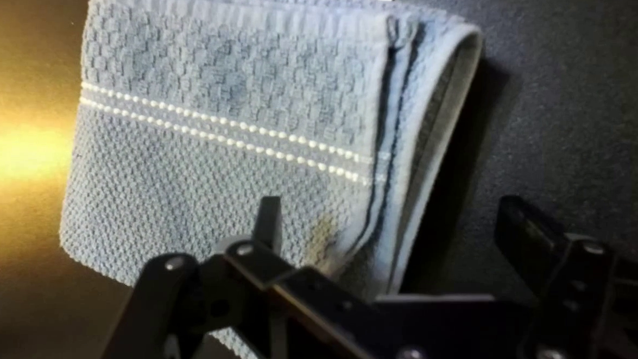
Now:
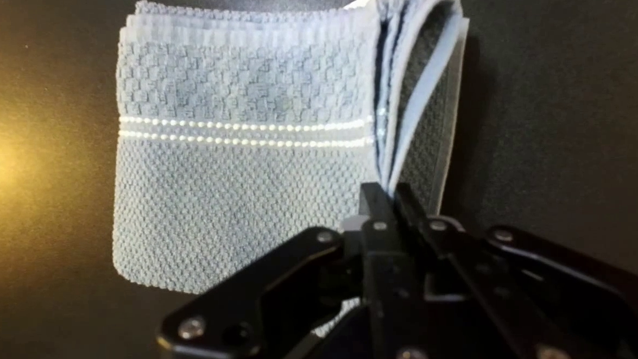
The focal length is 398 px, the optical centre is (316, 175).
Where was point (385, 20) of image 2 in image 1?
moved
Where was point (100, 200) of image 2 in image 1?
hidden
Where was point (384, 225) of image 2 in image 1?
on the gripper
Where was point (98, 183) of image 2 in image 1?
hidden
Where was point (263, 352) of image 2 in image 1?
on the gripper
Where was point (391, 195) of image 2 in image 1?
moved
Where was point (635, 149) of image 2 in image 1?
out of view
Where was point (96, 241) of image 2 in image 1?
hidden
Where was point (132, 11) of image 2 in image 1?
out of view
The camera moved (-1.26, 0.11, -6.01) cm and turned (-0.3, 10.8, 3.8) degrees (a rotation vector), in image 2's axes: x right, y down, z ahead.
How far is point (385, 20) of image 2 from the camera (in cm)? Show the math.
Same point in image 1: it moved, so can't triangulate
Estimated depth ~ 18.5 cm
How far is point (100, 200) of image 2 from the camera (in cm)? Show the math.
Same point in image 1: hidden, so can't triangulate
Estimated depth ~ 31.0 cm
